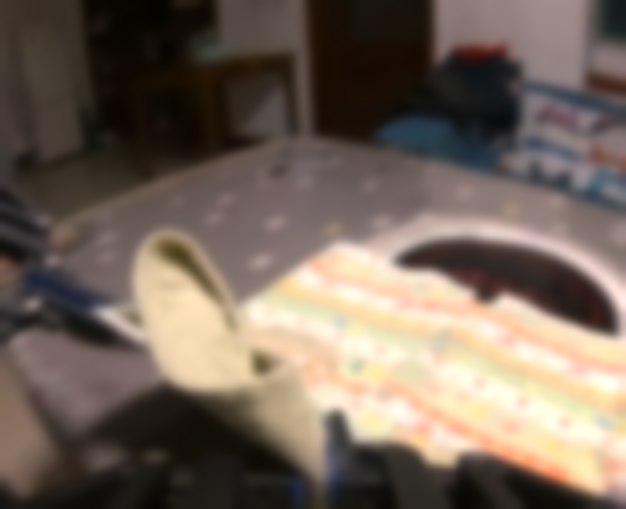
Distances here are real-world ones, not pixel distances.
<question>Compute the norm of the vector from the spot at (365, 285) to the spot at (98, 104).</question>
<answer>188.4 inches</answer>
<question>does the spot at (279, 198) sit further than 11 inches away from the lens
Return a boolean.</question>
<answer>true</answer>
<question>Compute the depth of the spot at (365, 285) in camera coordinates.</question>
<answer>16.3 inches</answer>
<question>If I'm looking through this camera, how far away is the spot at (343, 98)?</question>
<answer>105.7 inches</answer>
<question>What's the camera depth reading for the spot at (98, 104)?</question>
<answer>168.6 inches</answer>
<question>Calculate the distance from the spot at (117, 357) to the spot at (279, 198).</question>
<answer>13.7 inches</answer>
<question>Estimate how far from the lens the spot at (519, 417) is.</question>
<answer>10.3 inches</answer>
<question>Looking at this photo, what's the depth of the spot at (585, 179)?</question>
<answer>61.4 inches</answer>
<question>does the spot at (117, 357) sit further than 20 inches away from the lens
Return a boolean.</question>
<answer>false</answer>
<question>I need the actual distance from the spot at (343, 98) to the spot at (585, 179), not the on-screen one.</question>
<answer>61.3 inches</answer>
